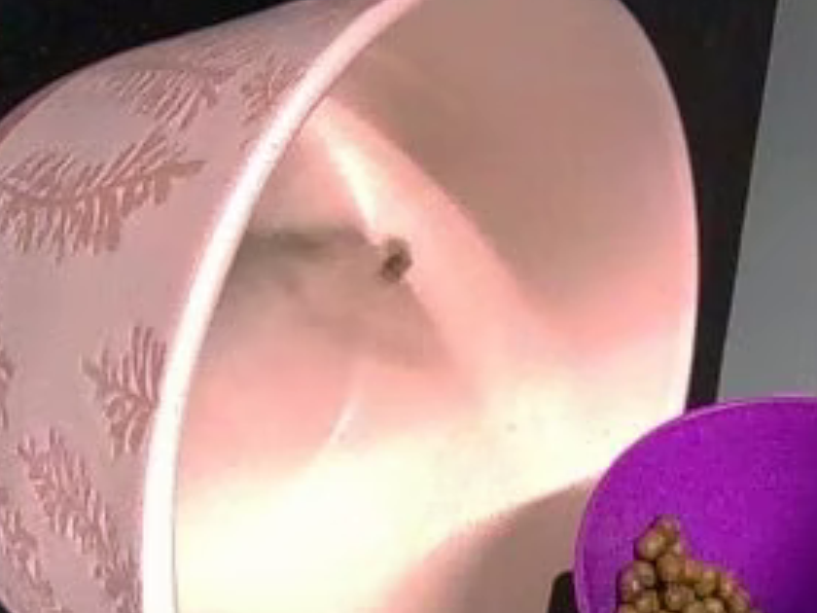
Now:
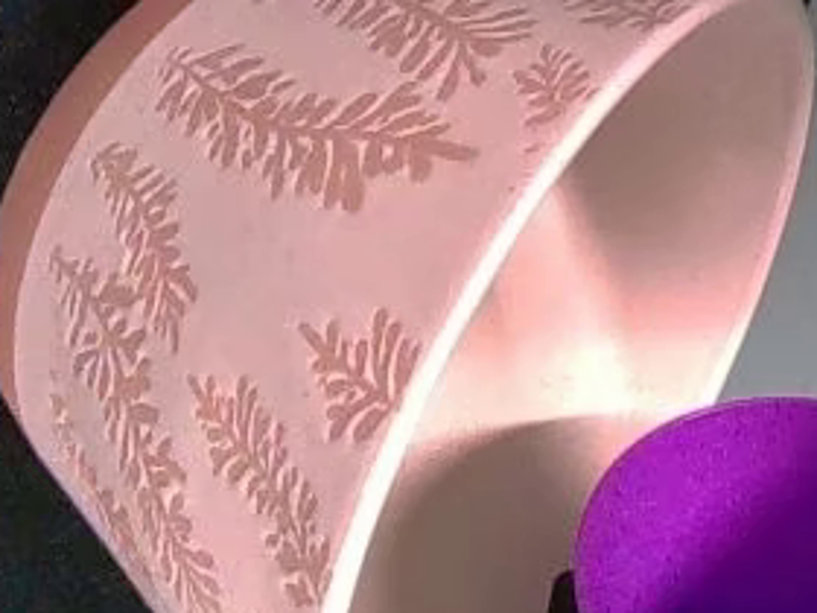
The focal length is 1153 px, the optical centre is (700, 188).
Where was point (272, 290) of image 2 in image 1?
[62, 342]
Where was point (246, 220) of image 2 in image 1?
[41, 290]
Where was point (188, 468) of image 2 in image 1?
[34, 532]
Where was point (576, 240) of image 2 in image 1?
[507, 281]
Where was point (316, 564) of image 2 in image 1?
[128, 579]
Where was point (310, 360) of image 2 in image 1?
[92, 391]
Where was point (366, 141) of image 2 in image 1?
[123, 187]
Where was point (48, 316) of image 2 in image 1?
out of view
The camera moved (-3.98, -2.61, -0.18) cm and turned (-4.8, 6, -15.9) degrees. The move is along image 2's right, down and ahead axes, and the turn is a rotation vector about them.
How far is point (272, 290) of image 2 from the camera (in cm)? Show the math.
Same point in image 1: (62, 342)
Lens distortion: small
Corrected for the turn = (62, 342) rotated by (4.8, -6, 15.9) degrees = (-110, 43)
Disparity in x = -110 − 272 = -382 px
Pixels from centre = -110 − 700 = -810 px
Depth = (focal length × move right − pixels from centre × move ahead) / disparity = (1153 × (-3.98) − (-810) × (-0.18)) / (-382) = (-4588.94 − 145.8) / (-382) = -4734.74 / (-382) = 12.4 cm
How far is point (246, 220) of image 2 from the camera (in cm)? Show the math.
Same point in image 1: (41, 290)
Lens distortion: small
Corrected for the turn = (41, 290) rotated by (4.8, -6, 15.9) degrees = (-120, -17)
Disparity in x = -120 − 246 = -366 px
Pixels from centre = -120 − 700 = -820 px
Depth = (focal length × move right − pixels from centre × move ahead) / disparity = (1153 × (-3.98) − (-820) × (-0.18)) / (-366) = (-4588.94 − 147.6) / (-366) = -4736.54 / (-366) = 12.9 cm
